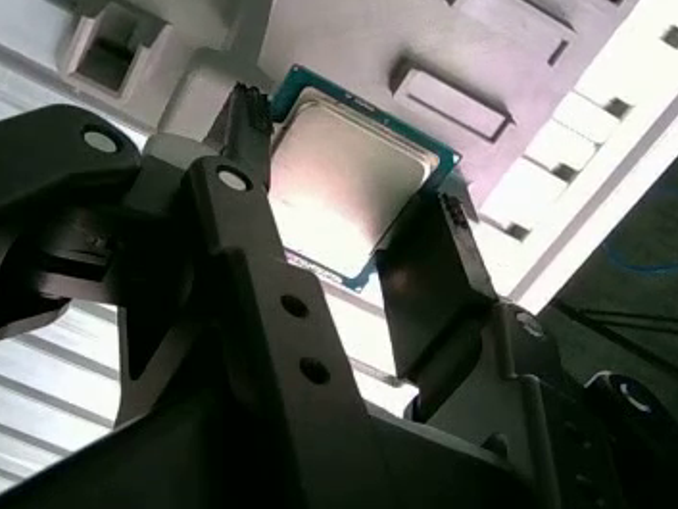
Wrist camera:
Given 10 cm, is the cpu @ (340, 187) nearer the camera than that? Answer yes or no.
no

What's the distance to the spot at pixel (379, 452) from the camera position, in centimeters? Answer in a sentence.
It's about 7.5 cm away.

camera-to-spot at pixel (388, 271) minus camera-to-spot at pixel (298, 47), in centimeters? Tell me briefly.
Something like -18.7 cm.

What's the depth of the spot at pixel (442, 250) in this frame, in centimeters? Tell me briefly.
Depth: 14.1 cm.

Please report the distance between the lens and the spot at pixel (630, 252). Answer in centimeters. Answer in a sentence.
It's 142.4 cm away.

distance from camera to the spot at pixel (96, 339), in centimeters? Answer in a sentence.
Its depth is about 44.1 cm.

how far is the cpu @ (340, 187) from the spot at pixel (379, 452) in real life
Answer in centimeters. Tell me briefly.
Roughly 8.0 cm.

